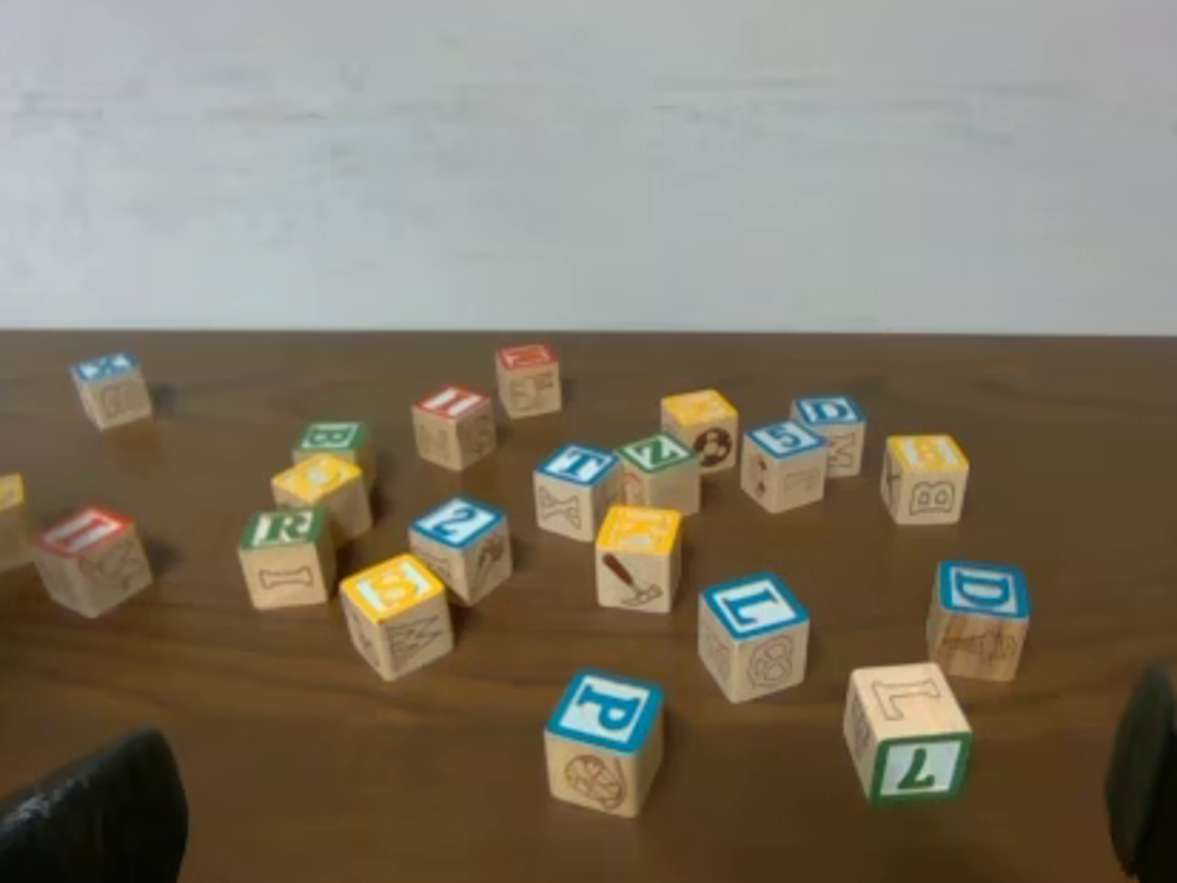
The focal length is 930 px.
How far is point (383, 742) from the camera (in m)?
0.322
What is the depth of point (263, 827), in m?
0.292
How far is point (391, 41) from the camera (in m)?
0.541
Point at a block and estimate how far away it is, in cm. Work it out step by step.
Pixel: (602, 739)
Edge pixels: (587, 808), (620, 675)
Apparent size = sqrt((620 - 587)**2 + (808 - 675)**2) = 137 px
True size ~ 4.3 cm
Distance from the camera = focal length * true size / apparent size = 930 * 4.3 / 137 = 29.2 cm
